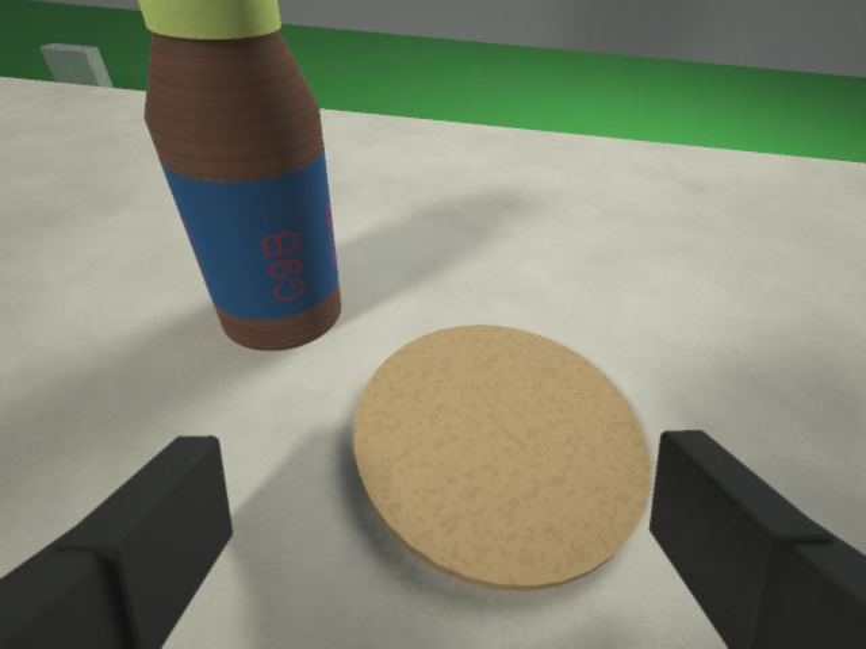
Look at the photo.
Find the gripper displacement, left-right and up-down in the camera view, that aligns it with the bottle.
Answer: left 1.9 inches / up 2.8 inches
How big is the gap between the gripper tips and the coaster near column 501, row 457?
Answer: 1.2 inches
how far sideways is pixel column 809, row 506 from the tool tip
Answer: right 4.1 inches
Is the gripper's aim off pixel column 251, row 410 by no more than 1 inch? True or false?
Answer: false
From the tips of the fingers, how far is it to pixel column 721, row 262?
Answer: 7.3 inches
